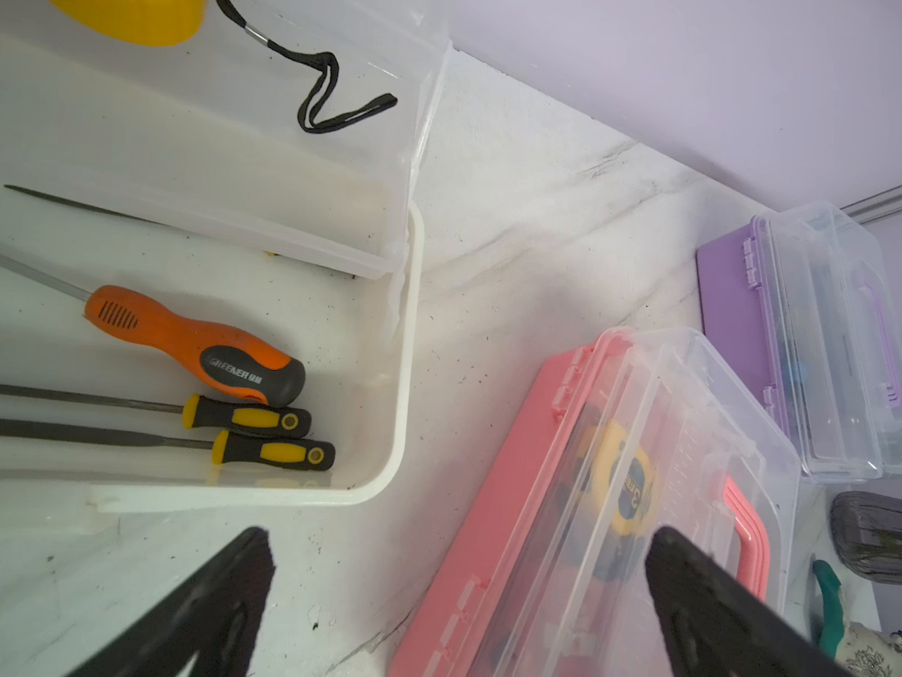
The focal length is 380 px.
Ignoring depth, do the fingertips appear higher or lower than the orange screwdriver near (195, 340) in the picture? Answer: Lower
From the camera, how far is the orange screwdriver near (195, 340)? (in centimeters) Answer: 19.0cm
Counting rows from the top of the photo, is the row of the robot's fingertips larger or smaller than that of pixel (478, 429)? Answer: Larger
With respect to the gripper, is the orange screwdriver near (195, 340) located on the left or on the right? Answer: Left
